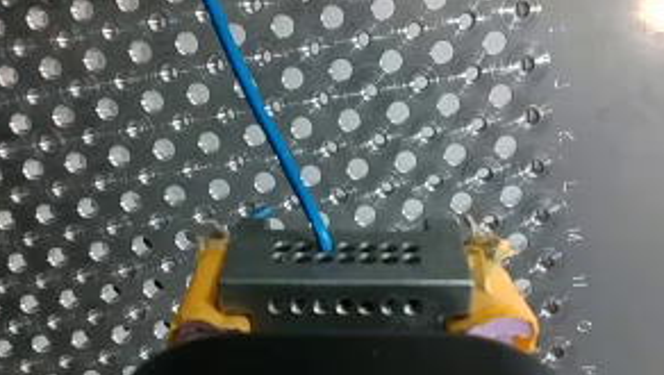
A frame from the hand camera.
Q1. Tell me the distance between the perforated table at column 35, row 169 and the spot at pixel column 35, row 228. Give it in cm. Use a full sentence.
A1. The actual distance between the perforated table at column 35, row 169 and the spot at pixel column 35, row 228 is close to 2.7 centimeters.

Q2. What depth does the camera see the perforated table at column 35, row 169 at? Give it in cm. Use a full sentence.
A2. The estimated depth of the perforated table at column 35, row 169 from the camera is 30.5 centimeters.

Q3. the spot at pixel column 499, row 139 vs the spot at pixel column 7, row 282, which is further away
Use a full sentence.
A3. Between the spot at pixel column 499, row 139 and the spot at pixel column 7, row 282, the one lying at greater depth is the spot at pixel column 7, row 282.

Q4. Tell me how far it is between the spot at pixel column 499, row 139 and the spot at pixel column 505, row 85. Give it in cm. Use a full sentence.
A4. The estimated distance from the spot at pixel column 505, row 85 to the spot at pixel column 499, row 139 is 2.1 centimeters.

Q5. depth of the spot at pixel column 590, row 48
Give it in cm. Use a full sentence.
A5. From where the picture was taken, the spot at pixel column 590, row 48 is about 26.1 centimeters away.

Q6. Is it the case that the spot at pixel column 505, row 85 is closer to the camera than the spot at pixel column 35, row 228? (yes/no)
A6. Yes.

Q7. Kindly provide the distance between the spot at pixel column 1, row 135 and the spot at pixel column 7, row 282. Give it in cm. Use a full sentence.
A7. Going straight from the spot at pixel column 1, row 135 to the spot at pixel column 7, row 282 covers 7.0 centimeters.

